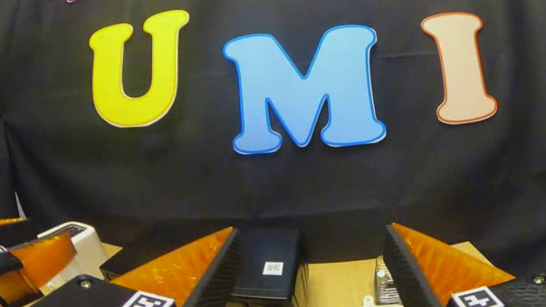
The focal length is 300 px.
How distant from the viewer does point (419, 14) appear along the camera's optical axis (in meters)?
0.505

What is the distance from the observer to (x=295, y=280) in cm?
39.8

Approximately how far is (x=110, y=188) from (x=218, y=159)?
1.156 feet

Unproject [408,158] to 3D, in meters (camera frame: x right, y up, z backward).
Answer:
(0.293, -0.021, -0.580)

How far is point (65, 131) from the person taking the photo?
0.701 m

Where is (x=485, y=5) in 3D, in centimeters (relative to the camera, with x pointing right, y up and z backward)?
(50.5, 38.2, -46.2)

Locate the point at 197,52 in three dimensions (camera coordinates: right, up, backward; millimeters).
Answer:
(-175, 251, -599)

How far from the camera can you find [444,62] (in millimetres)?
519

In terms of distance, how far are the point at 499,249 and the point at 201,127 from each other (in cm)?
86.3

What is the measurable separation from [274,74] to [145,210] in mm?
513

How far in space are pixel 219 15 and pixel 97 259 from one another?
742mm

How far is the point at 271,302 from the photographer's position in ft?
1.163

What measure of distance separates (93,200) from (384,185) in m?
0.786

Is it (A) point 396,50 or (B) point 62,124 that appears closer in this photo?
(A) point 396,50

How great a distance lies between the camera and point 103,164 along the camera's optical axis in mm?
695

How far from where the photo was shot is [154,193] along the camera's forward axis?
686 millimetres

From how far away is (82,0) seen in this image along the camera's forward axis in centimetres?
62.1

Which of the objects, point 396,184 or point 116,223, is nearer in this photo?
point 396,184

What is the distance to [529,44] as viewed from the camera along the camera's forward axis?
44.3 cm

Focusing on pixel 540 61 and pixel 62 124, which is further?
pixel 62 124

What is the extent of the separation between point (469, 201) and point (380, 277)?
0.305 m
